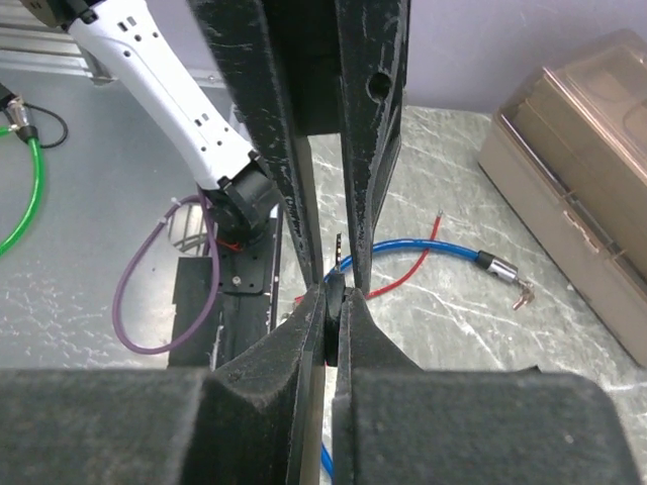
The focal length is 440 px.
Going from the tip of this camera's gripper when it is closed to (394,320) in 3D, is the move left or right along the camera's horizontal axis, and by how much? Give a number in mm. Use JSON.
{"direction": "right", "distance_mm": 93}

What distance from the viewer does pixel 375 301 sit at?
0.602 m

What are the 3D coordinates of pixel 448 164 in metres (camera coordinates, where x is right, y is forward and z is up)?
(0.207, 0.712, 0.129)

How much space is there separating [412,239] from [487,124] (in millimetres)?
290

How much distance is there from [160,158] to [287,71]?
56.9 centimetres

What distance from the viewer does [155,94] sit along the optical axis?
43.7 centimetres

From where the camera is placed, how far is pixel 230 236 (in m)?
0.597

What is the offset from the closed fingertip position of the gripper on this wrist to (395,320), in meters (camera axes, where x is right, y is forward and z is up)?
(0.095, 0.443, -0.088)

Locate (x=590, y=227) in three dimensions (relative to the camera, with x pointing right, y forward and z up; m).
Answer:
(0.350, 0.549, 0.019)

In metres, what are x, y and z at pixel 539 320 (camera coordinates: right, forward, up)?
(0.309, 0.607, -0.112)

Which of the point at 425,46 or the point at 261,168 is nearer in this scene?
the point at 261,168

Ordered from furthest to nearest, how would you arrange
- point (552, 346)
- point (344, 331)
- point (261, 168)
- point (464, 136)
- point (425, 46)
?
point (464, 136), point (425, 46), point (552, 346), point (261, 168), point (344, 331)

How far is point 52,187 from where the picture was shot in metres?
0.635

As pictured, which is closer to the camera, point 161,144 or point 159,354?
point 159,354

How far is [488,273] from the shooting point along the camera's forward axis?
0.634m

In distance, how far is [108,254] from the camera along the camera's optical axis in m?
0.599

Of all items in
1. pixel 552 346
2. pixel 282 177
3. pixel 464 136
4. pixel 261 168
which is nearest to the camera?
pixel 282 177

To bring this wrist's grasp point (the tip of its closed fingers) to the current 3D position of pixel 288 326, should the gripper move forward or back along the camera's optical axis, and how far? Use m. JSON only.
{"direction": "back", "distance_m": 0.045}

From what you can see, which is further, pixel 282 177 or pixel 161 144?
pixel 161 144

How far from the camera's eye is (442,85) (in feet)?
2.461

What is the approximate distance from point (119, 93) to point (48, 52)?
0.493 feet

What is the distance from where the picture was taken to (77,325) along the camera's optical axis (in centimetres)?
55.7

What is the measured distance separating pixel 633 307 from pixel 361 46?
0.583 meters

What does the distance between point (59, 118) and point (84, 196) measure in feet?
0.489

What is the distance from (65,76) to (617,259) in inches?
33.82

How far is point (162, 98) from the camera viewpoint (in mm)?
441

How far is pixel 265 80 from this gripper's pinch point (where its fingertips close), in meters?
0.074
